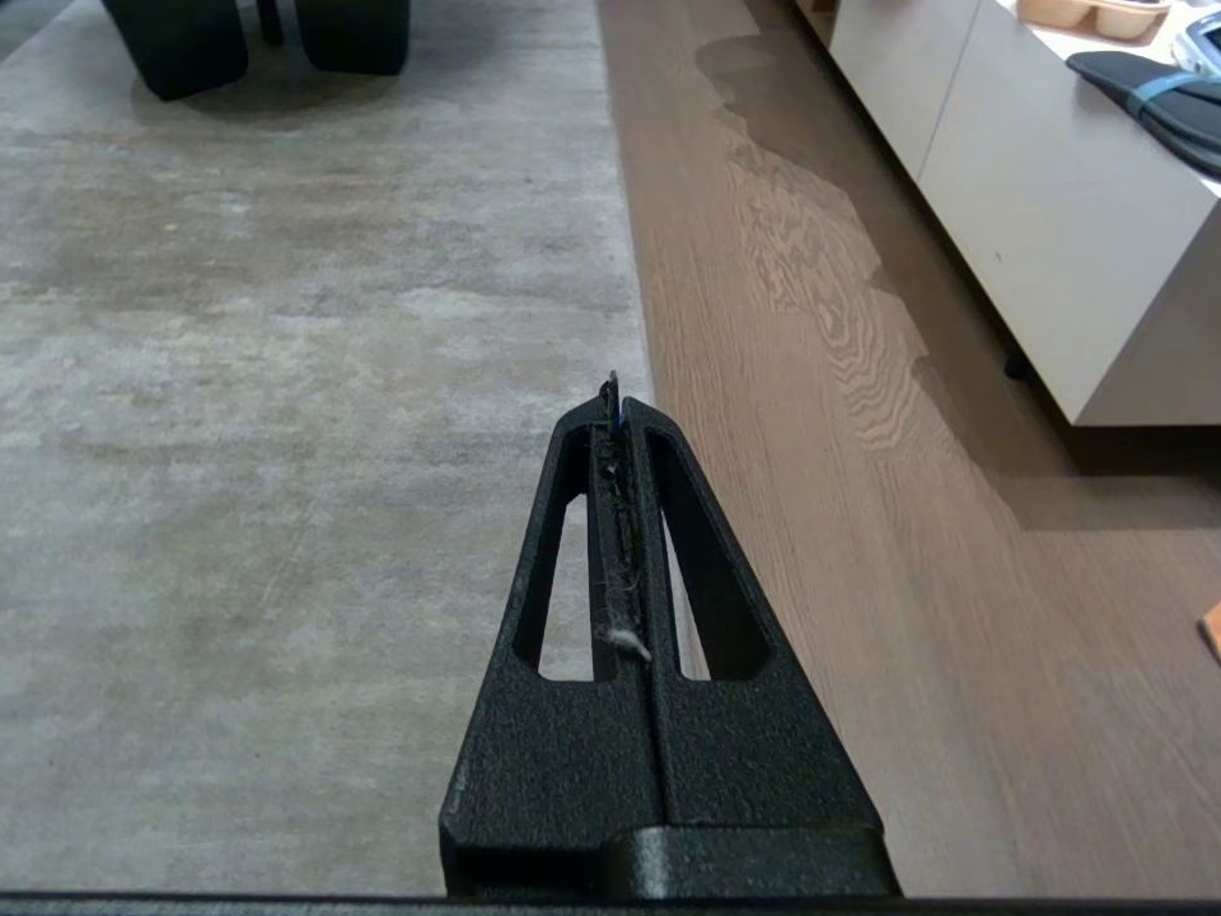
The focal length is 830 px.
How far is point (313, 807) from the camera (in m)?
0.769
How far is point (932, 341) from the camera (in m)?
1.238
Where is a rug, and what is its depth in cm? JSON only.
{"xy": [167, 358], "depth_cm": 119.4}
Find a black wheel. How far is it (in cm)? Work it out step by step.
Location: (190, 52)
Edges: (127, 50), (246, 50)
Apparent span = 246 − 127 = 119 px
Physical span ≈ 24.5 cm
Depth = focal length × physical span ÷ apparent span = 830 × 24.5 ÷ 119 = 170.9 cm
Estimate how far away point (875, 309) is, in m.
1.292
